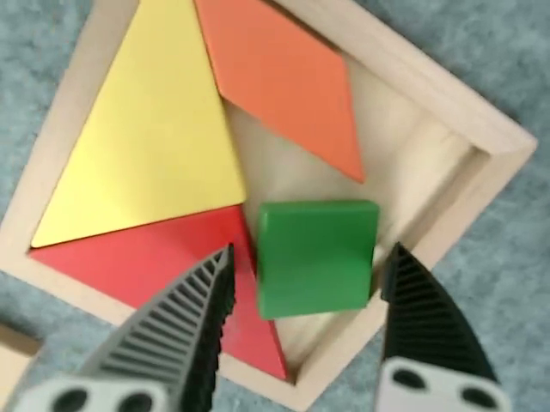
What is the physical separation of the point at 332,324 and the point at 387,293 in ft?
0.128

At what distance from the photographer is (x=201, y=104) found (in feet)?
0.346

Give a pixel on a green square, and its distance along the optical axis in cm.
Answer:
(316, 256), 11.8 cm

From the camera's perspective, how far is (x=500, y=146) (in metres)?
0.111

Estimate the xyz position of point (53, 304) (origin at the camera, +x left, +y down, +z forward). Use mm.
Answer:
(78, 35, 139)

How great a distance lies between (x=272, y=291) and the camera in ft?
0.395

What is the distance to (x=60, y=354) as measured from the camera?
0.480ft

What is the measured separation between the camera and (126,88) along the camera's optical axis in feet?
0.342

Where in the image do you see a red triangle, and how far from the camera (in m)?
[154, 267], 0.123 m

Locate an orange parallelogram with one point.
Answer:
(284, 86)

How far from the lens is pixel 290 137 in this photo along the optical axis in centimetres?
10.8

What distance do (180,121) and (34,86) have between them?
4.6cm

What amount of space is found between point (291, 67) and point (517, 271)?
105 mm

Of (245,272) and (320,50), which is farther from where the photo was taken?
(245,272)

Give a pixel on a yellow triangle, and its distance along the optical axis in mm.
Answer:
(154,146), 110 mm

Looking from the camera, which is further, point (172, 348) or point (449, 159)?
point (449, 159)

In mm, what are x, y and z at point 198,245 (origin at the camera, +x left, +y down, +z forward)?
(23, 12, 121)

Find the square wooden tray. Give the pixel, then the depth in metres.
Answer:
(446, 112), 0.108 metres

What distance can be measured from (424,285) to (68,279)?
0.107m

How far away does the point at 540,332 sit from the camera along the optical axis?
0.473 ft

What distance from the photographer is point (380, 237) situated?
0.128 meters
